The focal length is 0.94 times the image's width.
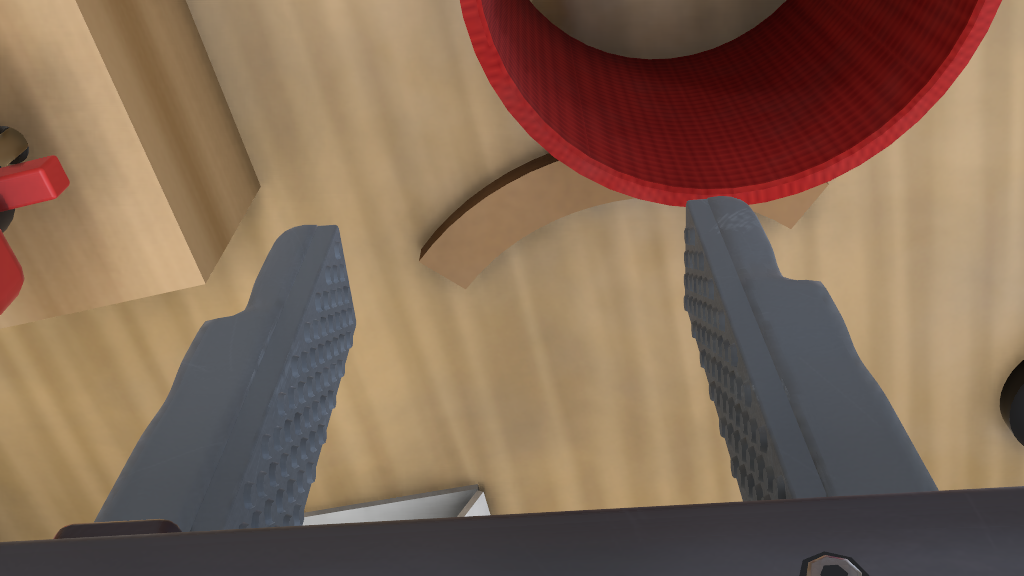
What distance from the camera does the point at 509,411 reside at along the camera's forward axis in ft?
1.279

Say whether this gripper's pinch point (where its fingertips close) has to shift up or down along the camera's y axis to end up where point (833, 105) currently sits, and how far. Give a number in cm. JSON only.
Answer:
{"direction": "up", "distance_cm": 4.1}

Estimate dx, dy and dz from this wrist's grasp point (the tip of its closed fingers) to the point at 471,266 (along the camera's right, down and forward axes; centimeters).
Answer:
(-1.5, -0.4, 18.2)

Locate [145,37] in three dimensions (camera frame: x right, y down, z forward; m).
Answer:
(-0.104, -0.071, 0.275)

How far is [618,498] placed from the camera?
1.353ft

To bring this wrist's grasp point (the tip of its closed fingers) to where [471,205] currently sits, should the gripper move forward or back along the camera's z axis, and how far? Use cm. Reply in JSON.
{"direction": "forward", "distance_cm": 17.2}

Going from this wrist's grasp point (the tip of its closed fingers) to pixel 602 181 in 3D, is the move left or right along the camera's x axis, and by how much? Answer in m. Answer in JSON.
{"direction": "right", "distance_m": 0.020}

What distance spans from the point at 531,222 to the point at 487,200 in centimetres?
1.7

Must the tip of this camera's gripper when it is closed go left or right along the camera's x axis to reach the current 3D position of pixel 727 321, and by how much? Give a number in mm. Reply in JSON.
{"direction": "right", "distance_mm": 28}

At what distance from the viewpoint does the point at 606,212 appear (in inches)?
13.61

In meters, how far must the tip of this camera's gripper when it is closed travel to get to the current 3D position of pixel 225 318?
0.051

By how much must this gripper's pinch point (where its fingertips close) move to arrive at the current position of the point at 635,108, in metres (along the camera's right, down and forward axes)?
(0.034, -0.046, 0.107)

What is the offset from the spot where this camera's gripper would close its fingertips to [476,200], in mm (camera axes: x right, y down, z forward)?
(-13, -26, 173)

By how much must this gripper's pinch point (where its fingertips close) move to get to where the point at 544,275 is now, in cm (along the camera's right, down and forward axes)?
(1.2, 0.0, 19.5)

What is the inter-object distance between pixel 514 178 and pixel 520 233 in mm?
20

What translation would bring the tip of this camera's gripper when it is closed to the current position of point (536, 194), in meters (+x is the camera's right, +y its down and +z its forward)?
(0.008, -0.028, 0.168)

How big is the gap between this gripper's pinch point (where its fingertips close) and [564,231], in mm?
187

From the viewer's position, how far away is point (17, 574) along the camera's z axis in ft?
0.249

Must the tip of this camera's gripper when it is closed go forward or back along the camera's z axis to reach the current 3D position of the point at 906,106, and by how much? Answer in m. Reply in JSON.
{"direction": "forward", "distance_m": 0.052}

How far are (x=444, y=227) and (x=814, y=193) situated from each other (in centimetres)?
12.9
